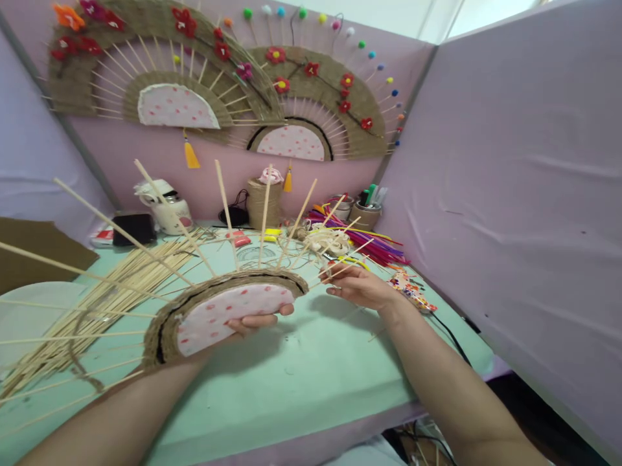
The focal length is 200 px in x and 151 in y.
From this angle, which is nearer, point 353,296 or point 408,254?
point 353,296

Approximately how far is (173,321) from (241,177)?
46.3 cm

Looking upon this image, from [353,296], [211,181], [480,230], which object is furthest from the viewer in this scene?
[211,181]

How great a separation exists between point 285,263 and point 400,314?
0.941 ft

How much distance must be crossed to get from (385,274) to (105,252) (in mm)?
684

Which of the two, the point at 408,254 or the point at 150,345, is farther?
the point at 408,254

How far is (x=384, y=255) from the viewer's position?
0.56m

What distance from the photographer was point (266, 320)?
0.25 metres

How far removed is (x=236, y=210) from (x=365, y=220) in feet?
1.38

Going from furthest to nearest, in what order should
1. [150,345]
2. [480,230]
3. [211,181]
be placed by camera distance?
[211,181]
[480,230]
[150,345]

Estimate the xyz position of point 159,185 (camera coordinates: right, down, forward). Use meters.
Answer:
(-0.355, -0.148, 0.466)

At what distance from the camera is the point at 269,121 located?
17.94 inches

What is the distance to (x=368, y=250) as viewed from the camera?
0.59 metres

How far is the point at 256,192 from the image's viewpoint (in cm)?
54.1

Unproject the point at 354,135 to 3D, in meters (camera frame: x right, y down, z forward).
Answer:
(0.114, -0.338, 0.535)

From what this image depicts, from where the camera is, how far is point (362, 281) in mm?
340

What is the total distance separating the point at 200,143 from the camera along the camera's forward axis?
483mm

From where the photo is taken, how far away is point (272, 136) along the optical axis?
491mm

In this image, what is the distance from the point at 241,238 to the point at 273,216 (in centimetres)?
14.4

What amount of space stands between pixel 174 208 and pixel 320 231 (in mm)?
386

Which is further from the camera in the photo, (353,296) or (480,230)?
(480,230)

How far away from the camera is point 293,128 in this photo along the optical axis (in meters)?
0.49

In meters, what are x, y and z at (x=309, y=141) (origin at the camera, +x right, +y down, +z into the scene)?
(-0.005, -0.307, 0.515)
